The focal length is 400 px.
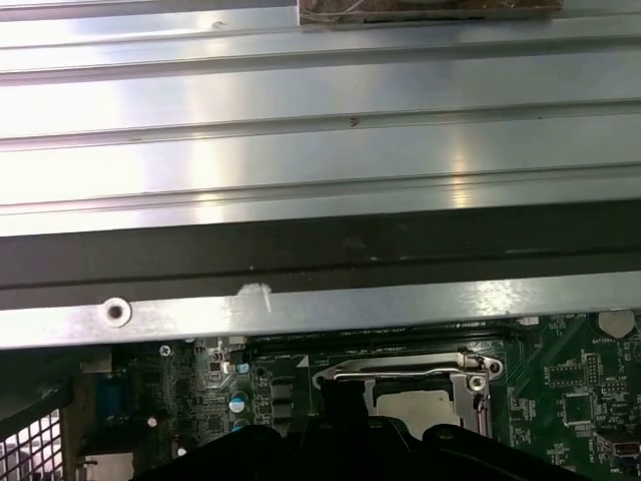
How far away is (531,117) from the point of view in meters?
0.25

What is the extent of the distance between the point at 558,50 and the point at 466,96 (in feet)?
0.21

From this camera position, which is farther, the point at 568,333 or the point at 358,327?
the point at 568,333

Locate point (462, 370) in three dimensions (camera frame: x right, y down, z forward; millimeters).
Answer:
(76, 66, 210)

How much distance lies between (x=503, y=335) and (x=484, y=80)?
0.502 ft

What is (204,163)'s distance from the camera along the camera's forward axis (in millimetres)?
245

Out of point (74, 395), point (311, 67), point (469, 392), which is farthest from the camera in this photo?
point (311, 67)

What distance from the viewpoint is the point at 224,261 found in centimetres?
6.4

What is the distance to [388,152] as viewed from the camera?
0.25 meters

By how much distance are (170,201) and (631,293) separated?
0.757ft

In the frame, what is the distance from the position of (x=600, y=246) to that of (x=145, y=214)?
23.5cm

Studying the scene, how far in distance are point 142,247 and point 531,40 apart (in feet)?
0.89

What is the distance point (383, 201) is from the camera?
0.25 metres

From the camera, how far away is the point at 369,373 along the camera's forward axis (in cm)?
21.0

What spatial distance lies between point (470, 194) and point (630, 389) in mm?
138

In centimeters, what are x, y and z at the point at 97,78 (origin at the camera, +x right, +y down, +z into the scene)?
(-13.4, -10.1, 24.0)

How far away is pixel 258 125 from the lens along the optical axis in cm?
24.5

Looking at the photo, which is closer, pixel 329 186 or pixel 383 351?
pixel 383 351

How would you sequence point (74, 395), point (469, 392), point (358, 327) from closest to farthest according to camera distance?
point (358, 327)
point (74, 395)
point (469, 392)

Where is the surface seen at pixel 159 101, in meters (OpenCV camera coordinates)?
(-0.096, -0.087, 0.241)

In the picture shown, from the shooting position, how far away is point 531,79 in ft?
0.80

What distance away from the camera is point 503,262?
0.07 metres

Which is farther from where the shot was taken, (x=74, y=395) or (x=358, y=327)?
(x=74, y=395)
